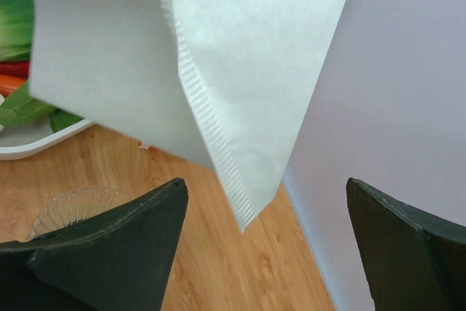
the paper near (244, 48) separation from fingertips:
3.2 inches
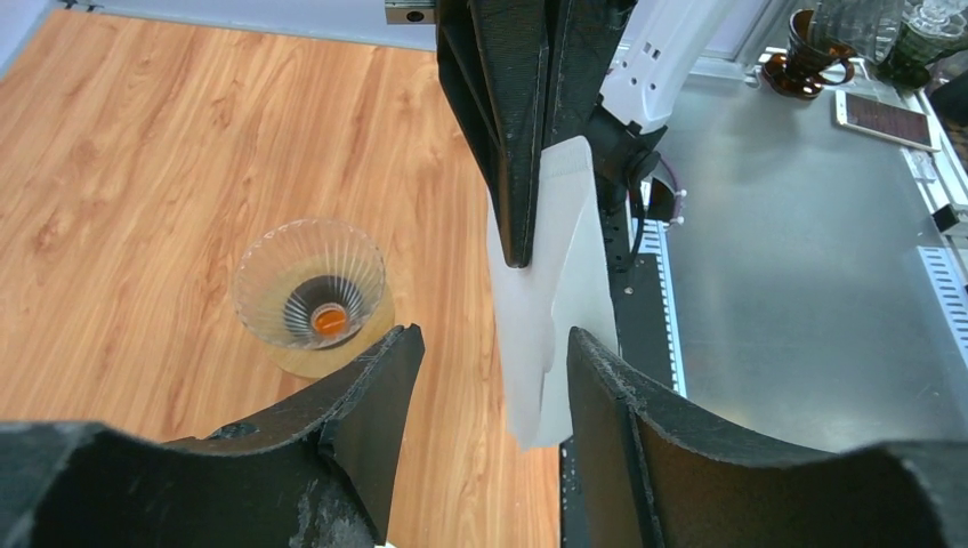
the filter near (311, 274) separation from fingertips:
10.0 inches
